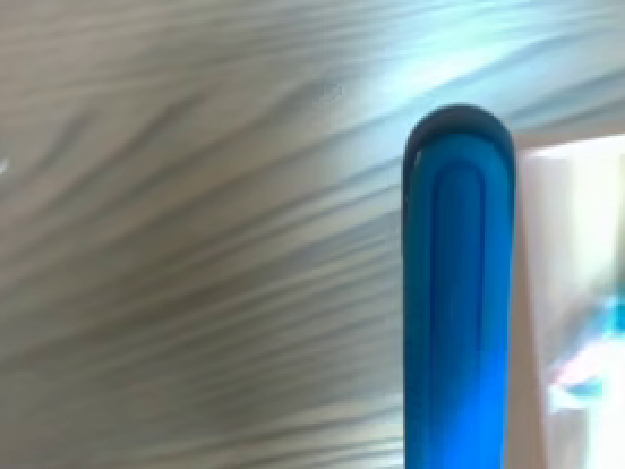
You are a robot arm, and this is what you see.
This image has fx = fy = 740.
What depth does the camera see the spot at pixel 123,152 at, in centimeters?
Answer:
26.4 centimeters.
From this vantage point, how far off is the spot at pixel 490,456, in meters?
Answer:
0.071 meters.
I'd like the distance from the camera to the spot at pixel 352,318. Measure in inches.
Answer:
10.6 inches.
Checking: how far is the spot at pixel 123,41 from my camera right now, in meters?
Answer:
0.258 meters.
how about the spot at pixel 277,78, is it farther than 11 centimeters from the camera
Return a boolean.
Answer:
True
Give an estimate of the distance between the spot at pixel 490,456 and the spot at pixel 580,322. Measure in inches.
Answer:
8.2 inches.
